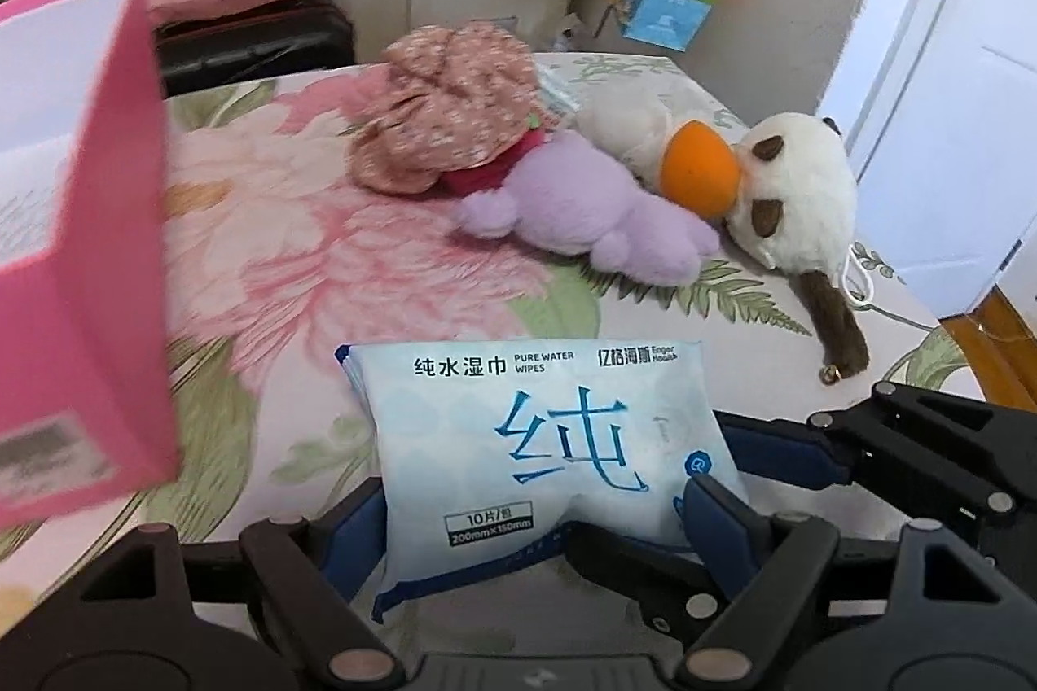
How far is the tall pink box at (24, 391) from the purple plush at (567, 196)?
It's about 22.7 cm.
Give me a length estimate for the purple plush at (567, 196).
That's around 10.3 cm.
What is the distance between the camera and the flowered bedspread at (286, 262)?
About 26.2 cm from the camera.
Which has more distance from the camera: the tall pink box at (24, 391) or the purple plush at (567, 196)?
It would be the purple plush.
